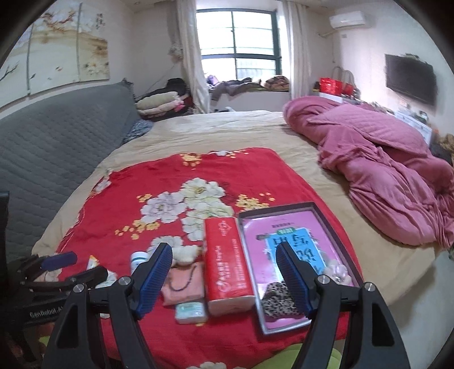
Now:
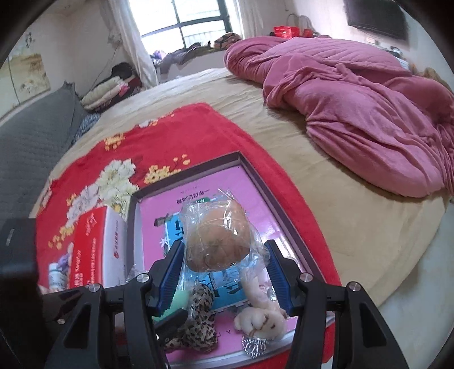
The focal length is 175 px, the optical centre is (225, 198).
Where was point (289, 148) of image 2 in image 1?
[338, 204]
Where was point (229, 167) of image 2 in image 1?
[304, 210]
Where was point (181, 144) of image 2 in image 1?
[262, 183]
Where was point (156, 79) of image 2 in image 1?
[208, 104]
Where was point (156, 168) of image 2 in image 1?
[245, 197]
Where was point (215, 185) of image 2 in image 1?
[297, 220]
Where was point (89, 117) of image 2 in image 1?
[143, 122]
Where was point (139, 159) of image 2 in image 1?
[226, 185]
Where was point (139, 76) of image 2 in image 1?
[192, 96]
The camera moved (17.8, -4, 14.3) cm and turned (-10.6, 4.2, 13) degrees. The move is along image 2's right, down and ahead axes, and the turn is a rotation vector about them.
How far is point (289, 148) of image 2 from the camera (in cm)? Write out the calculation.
Match in image 1: (338, 204)
Lens distortion: too large to triangulate
Depth: about 35.1 cm
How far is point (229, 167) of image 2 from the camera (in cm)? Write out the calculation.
Match in image 1: (304, 210)
Lens distortion: too large to triangulate
Depth: about 32.8 cm
